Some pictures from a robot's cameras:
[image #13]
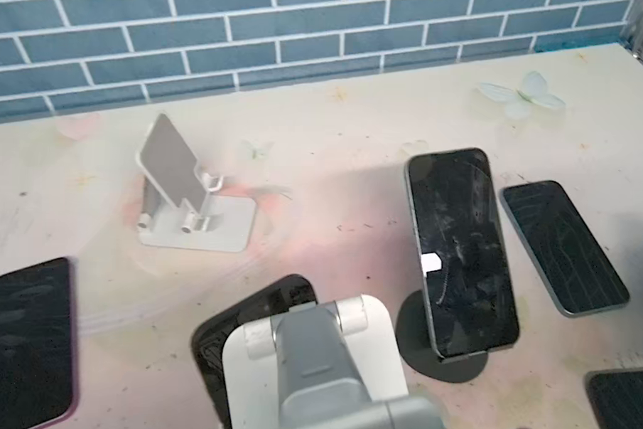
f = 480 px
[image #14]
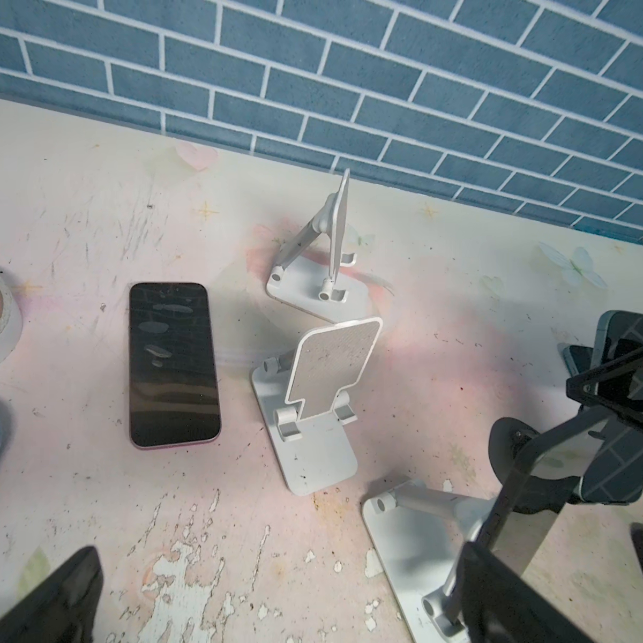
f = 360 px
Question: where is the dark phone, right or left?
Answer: left

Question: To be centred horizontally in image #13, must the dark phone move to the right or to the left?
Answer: left

